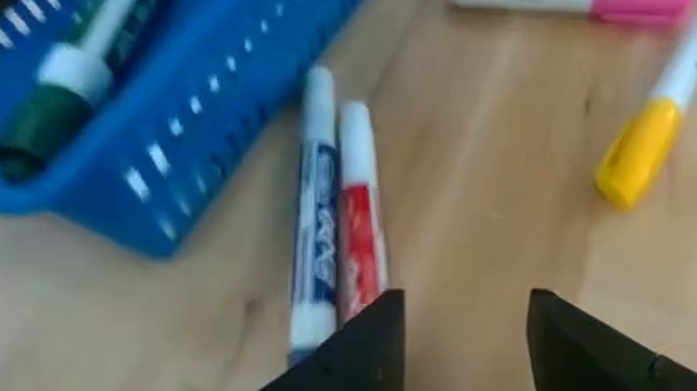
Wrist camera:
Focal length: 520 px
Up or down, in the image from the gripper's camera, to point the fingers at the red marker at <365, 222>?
up
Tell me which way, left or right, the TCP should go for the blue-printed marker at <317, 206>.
left
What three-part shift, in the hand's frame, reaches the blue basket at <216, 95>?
left by 5.8 centimetres, up by 4.3 centimetres, forward by 2.5 centimetres
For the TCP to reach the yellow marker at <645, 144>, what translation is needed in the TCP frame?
right by 5.4 centimetres, up by 2.7 centimetres, forward by 5.0 centimetres
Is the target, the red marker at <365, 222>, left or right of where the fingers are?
left
